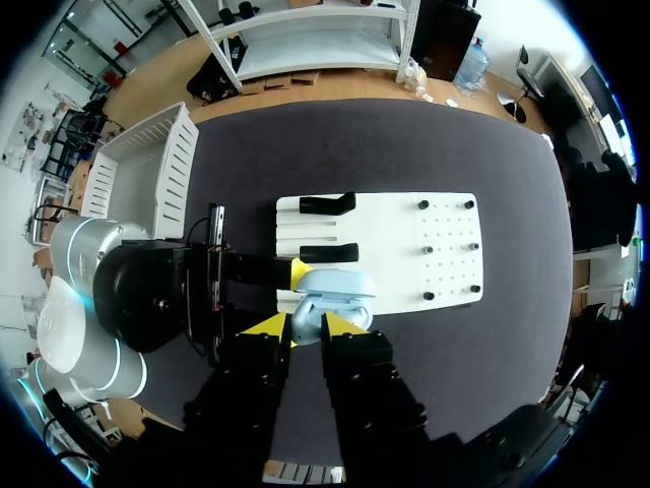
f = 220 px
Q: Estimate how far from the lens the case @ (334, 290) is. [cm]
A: 11.9 cm
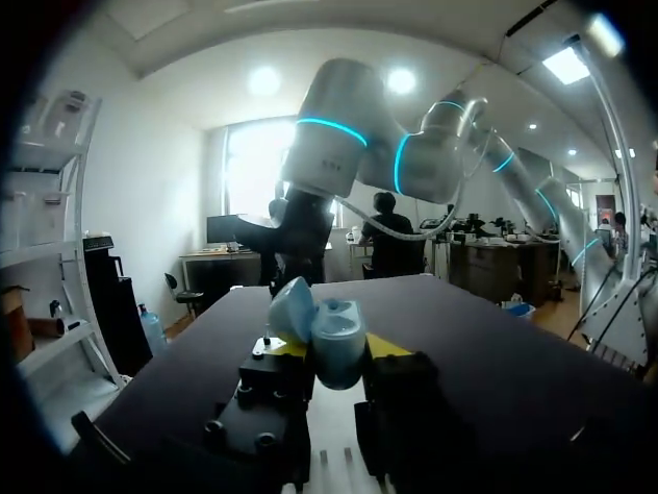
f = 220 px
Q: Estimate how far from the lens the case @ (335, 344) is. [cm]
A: 9.1 cm
